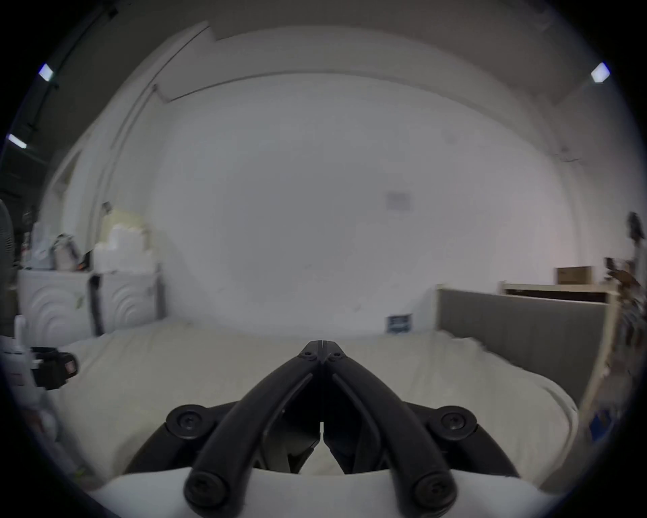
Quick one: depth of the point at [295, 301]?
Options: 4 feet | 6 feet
4 feet
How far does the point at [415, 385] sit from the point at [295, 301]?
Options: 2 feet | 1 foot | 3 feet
3 feet
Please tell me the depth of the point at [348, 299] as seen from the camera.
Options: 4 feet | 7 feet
4 feet
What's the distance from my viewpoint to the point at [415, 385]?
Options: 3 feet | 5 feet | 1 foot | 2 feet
2 feet
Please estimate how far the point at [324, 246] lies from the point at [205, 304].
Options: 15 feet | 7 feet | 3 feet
3 feet
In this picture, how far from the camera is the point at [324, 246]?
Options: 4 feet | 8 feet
4 feet
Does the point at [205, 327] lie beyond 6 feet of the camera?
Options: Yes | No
No
